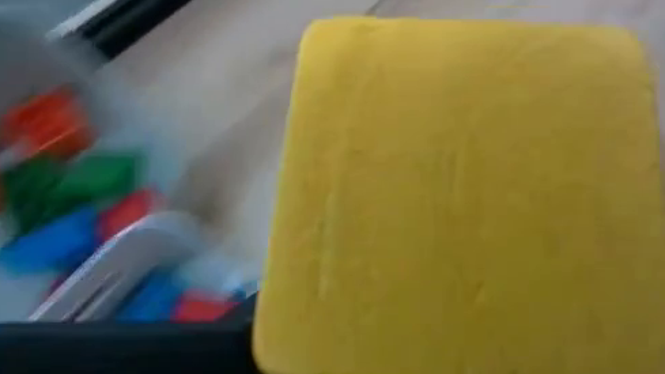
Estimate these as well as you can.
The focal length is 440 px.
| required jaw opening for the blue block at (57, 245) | 1.0 inches. |
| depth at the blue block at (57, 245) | 9.3 inches. |
